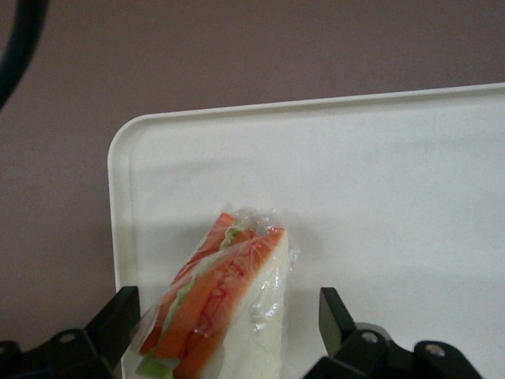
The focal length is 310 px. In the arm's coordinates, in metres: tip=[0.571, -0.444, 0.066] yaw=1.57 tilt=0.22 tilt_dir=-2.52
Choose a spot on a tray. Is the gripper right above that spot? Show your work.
Tray: at (384, 183)
Spot straight below the gripper: (231, 291)
Error right in the picture ≈ 0.097 m
Error up in the picture ≈ 0.058 m
Picture right, in the arm's axes = (cos(yaw), sin(yaw)) = (cos(1.57), sin(1.57)) = (0.001, 1.000)
Picture up, in the arm's axes = (-sin(yaw), cos(yaw)) = (-1.000, 0.001)
Move = error right · picture right + error up · picture up = 0.097 · (0.001, 1.000) + 0.058 · (-1.000, 0.001) = (-0.058, 0.097) m
New position = tip + move = (0.571, -0.444) + (-0.058, 0.097) = (0.513, -0.347) m
Distance to move = √((-0.058)² + 0.097²) = 0.113 m
Lined up (within 0.02 m)? 0.113 ≥ 0.02, so no
